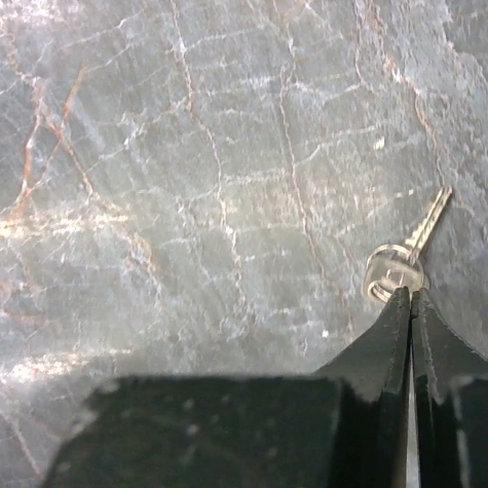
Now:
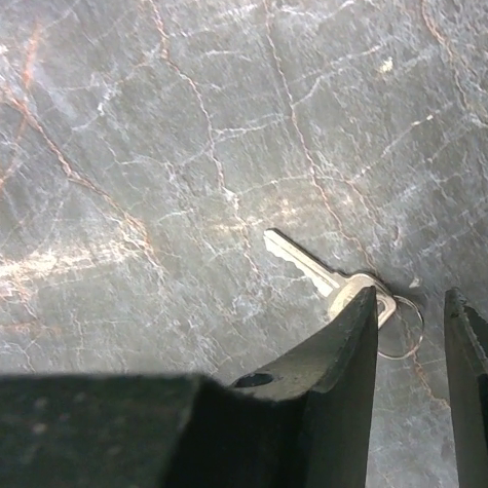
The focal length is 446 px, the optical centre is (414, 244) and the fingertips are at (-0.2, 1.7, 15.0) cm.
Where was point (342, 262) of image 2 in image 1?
[321, 303]
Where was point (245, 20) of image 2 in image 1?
[262, 88]
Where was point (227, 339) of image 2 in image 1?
[210, 354]
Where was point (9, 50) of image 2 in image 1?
[55, 84]
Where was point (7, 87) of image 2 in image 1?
[48, 114]
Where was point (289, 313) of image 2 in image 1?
[268, 339]
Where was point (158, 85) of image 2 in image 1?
[180, 131]
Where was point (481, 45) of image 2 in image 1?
[462, 139]
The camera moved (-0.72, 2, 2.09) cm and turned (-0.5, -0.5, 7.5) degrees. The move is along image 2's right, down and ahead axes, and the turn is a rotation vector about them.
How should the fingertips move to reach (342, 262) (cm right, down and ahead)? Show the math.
Same point in image 1: (321, 303)
Lens distortion: small
With the camera's turn undone = (321, 303) rotated by (0.5, 0.5, -7.5) degrees = (333, 310)
Shift in y = 310 - 262 = 48 px
Pixels from centre = 310 - 244 = 66 px
Depth = (focal length * move down - pixels from centre * move ahead) / shift = (446 * 2 - 66 * 2.09) / 48 = (892 - 137.94) / 48 = 754.06 / 48 = 15.7 cm
Right of the camera = (x - centre x) * depth / focal length = (342 - 414) * 15.7 / 446 = -2.5 cm
Down from the camera = (y - centre y) * depth / focal length = (262 - 244) * 15.7 / 446 = 0.6 cm
From the fingertips = (right, down, depth) - fingertips = (-2.5, 0.6, 15.7) - (-0.2, 1.7, 15.0) = (-2.3, -1.1, 0.7) cm
If I closed now, would that point be between the fingertips? maybe
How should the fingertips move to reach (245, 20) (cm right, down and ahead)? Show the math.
Same point in image 1: (262, 88)
Lens distortion: small
With the camera's turn undone = (262, 88) rotated by (0.5, 0.5, -7.5) degrees = (247, 105)
Shift in y = 105 - 20 = 85 px
Pixels from centre = 105 - 244 = -139 px
Depth = (focal length * move down - pixels from centre * move ahead) / shift = (446 * 2 - (-139) * 2.09) / 85 = (892 - (-290.51)) / 85 = 1182.51 / 85 = 13.9 cm
Right of the camera: about -5.4 cm
Down from the camera: about -7.1 cm
From the fingertips = (right, down, depth) - fingertips = (-5.4, -7.1, 13.9) - (-0.2, 1.7, 15.0) = (-5.2, -8.8, -1.1) cm
If I closed now, would that point be between the fingertips? no
